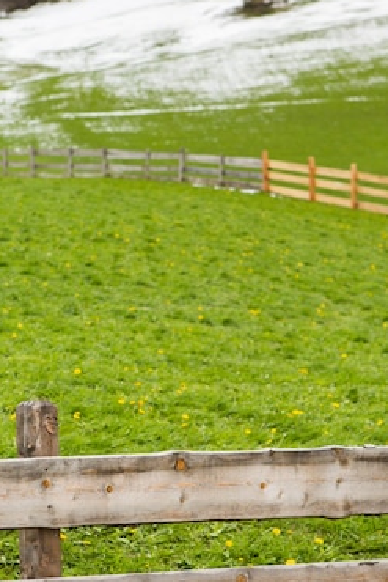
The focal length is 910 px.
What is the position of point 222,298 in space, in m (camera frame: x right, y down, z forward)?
(0.48, 0.12, 15.52)

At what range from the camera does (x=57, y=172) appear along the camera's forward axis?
121 ft

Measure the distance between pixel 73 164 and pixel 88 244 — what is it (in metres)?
16.2

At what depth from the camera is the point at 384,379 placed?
37.2 ft

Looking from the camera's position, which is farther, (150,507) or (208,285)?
(208,285)

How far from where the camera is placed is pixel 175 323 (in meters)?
13.5

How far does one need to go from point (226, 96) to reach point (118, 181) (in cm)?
3381

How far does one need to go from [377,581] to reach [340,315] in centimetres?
1114

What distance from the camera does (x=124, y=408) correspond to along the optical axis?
9.38 meters

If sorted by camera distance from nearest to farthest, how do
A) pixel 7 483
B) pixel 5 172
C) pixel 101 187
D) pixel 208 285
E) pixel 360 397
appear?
pixel 7 483
pixel 360 397
pixel 208 285
pixel 101 187
pixel 5 172

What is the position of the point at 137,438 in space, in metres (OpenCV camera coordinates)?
(-0.54, 1.40, 8.62)

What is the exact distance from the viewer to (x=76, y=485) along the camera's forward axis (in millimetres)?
3980

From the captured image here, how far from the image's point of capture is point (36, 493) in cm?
393

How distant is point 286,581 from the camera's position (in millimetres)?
4195

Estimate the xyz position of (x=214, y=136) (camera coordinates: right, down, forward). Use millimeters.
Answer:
(1163, -8755, 52799)

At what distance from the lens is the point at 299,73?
6884 centimetres

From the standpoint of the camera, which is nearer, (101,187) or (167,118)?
(101,187)

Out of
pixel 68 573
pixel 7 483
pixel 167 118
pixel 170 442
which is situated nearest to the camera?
pixel 7 483

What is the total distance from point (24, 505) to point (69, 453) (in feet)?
13.8

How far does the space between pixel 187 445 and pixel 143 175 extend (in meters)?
26.2

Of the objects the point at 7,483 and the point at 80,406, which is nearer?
the point at 7,483

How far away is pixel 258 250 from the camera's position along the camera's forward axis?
19.8 metres

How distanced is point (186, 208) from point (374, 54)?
52237 millimetres
